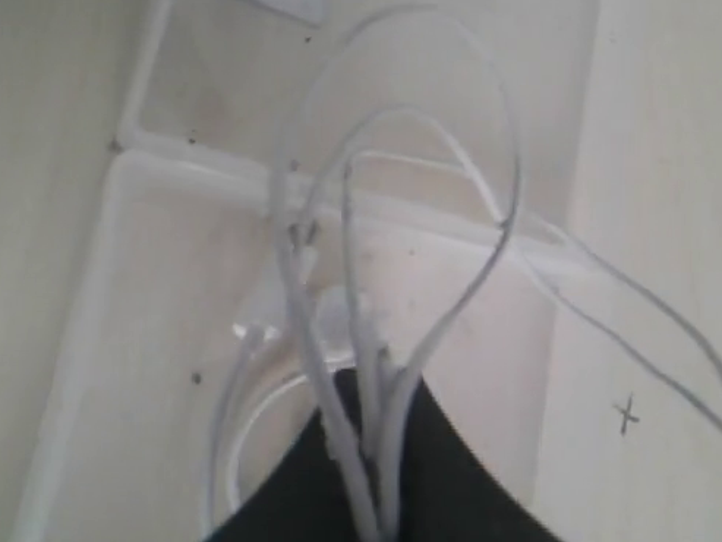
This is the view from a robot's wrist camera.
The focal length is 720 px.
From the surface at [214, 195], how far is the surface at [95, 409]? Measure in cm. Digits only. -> 4.3
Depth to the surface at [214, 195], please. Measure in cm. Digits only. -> 13.8
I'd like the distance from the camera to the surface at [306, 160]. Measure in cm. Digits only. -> 14.7
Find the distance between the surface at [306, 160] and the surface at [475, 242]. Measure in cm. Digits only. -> 4.4
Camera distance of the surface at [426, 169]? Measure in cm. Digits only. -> 15.9
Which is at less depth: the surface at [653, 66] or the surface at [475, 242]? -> surface at [475, 242]
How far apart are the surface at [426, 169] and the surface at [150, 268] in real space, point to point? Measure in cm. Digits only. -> 6.3
